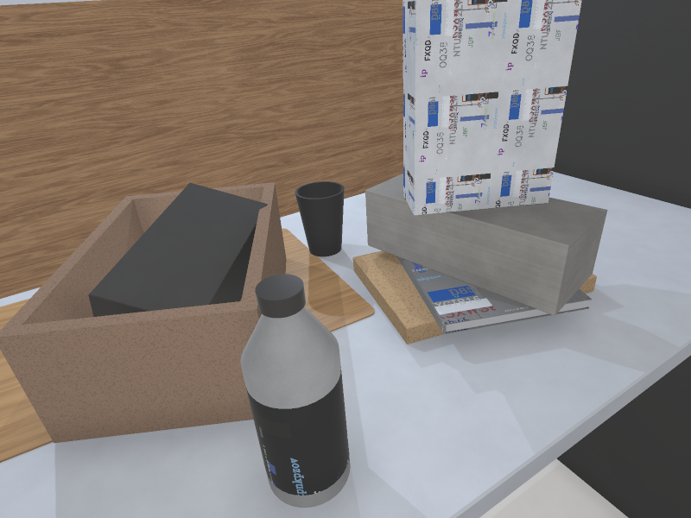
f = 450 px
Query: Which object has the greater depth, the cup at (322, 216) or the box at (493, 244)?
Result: the cup
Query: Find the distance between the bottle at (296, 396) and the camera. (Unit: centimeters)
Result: approx. 27.8 centimeters
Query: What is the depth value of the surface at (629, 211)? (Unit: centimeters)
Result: approx. 73.5 centimeters
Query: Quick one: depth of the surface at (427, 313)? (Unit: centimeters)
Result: approx. 49.3 centimeters
